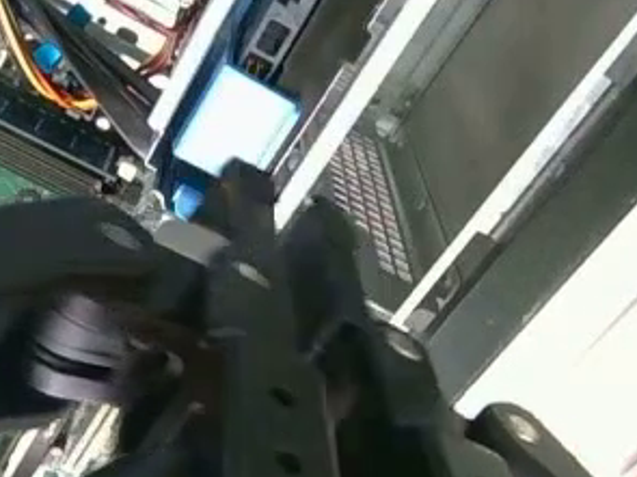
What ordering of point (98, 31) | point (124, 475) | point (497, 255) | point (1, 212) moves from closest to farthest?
point (124, 475) < point (1, 212) < point (497, 255) < point (98, 31)

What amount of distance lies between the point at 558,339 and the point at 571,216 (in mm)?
251

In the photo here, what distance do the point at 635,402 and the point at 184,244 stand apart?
39.8 cm

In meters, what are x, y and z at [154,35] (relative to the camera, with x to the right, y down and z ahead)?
(-0.056, -0.069, 0.289)

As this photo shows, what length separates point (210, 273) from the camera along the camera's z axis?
0.378ft

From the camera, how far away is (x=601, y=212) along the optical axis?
0.672ft

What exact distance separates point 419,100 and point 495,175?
0.342 feet

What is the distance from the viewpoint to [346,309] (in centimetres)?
13.4

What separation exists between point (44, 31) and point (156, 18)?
38 millimetres

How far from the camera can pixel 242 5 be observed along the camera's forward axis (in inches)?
8.14

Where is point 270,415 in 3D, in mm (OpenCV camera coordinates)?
(-5, 19, 90)

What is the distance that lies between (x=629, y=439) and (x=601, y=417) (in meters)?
0.024

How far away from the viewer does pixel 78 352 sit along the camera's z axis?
4.19 inches

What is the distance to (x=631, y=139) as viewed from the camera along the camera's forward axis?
0.196 metres

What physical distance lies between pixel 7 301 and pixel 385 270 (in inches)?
6.90

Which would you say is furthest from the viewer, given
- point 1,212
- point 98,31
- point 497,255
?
point 98,31

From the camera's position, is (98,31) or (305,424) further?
(98,31)

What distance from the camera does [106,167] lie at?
1.109ft

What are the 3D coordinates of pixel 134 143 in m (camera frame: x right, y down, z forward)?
(-0.062, -0.032, 0.284)

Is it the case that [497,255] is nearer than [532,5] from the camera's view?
Yes

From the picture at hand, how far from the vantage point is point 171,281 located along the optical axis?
111 millimetres

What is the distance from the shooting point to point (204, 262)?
118mm
